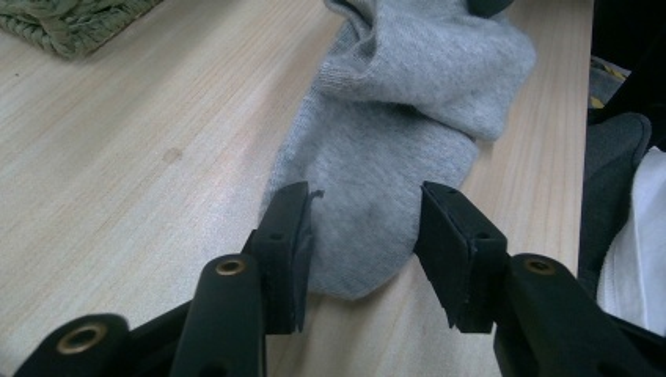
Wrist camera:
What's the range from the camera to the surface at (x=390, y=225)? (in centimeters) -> 9.9
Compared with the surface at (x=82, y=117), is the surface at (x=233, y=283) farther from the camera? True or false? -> false
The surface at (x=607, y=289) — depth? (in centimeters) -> 17.7
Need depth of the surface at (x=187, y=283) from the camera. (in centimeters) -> 9.9
